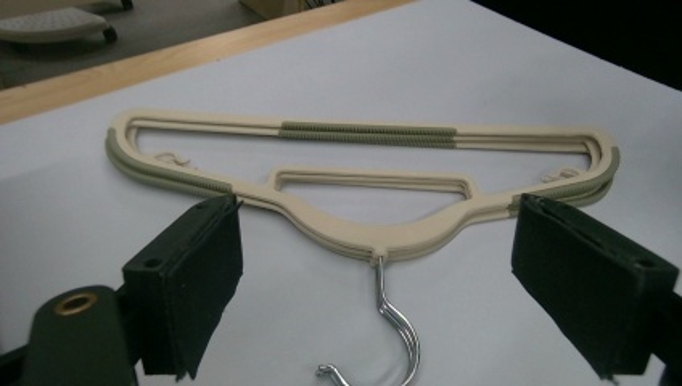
[request] For this image, determine the depth of the spot at (x=10, y=290). In cm, please. Use a full sentence.
[reply] Measured from the camera, the spot at (x=10, y=290) is 20.2 centimetres away.
[request] What's the z-distance of the spot at (x=509, y=127) from the camera, in cm? Use a full sentence.
[reply] The z-distance from the camera to the spot at (x=509, y=127) is 31.8 centimetres.
[request] Length of the straight line joining the spot at (x=269, y=71) and the spot at (x=509, y=127), in cm? Use a full sentence.
[reply] The distance from the spot at (x=269, y=71) to the spot at (x=509, y=127) is 24.4 centimetres.
[request] Is it the spot at (x=295, y=195) or the spot at (x=269, y=71) that's farther from the camera? Use a full sentence.
[reply] Depth comparison of the spot at (x=295, y=195) and the spot at (x=269, y=71): the farther is the spot at (x=269, y=71).
[request] Taking depth into account, what's the distance between the spot at (x=230, y=110) and the spot at (x=182, y=69), in cm? Use a full sentence.
[reply] As the crow flies, the spot at (x=230, y=110) to the spot at (x=182, y=69) is 12.8 centimetres.
[request] Please give distance of the spot at (x=295, y=195) from the spot at (x=10, y=290). In cm, please. Use a full sentence.
[reply] The segment joining the spot at (x=295, y=195) and the spot at (x=10, y=290) has a length of 17.8 centimetres.
[request] At what distance from the camera does the spot at (x=182, y=69) appear, in cm? Use a full sentence.
[reply] The z-distance from the camera to the spot at (x=182, y=69) is 39.7 centimetres.
